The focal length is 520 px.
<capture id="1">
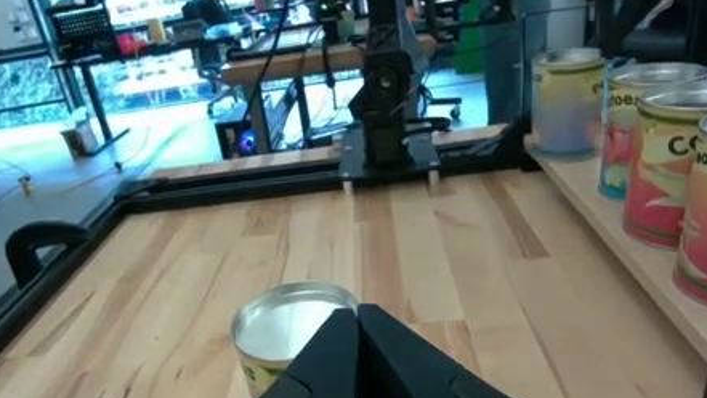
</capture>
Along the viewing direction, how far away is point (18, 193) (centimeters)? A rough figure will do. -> 349 centimetres
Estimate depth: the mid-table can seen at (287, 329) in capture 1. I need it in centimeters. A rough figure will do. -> 26 centimetres
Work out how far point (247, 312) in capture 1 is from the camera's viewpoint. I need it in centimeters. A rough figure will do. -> 27 centimetres
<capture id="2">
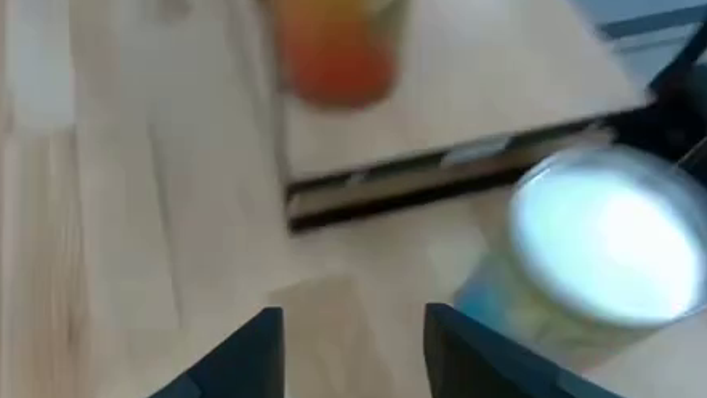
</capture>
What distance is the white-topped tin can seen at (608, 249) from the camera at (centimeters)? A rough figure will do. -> 17 centimetres
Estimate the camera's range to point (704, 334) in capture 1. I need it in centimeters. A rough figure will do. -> 30 centimetres
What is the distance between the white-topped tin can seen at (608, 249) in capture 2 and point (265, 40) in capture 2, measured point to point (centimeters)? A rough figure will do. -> 21 centimetres
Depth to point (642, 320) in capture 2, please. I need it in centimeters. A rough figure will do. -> 16 centimetres
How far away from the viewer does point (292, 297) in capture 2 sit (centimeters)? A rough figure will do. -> 26 centimetres
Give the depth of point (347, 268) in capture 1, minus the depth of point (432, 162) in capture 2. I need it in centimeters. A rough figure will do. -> 23 centimetres
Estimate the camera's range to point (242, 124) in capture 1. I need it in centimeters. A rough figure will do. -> 258 centimetres
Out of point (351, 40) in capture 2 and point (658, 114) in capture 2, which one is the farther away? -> Point (658, 114) in capture 2
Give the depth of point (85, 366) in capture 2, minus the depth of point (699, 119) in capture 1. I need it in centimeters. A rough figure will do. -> -9 centimetres
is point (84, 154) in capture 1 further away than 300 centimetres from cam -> Yes
